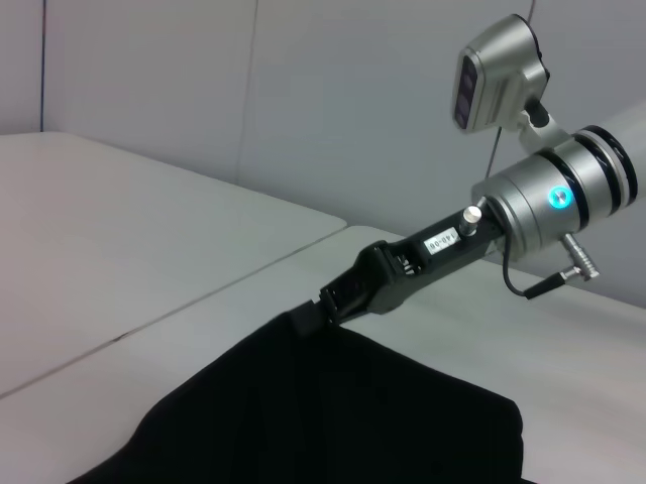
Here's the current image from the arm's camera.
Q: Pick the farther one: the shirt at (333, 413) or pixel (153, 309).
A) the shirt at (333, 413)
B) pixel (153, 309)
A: B
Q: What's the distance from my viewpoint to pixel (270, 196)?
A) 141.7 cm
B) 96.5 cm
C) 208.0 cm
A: B
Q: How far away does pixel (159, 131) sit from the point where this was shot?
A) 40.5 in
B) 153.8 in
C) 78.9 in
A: A
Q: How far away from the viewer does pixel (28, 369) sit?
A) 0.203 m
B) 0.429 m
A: B
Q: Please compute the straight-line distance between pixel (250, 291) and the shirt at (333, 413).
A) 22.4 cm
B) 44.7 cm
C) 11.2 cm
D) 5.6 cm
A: A
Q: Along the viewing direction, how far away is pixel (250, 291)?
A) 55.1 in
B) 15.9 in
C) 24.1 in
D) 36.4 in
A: C
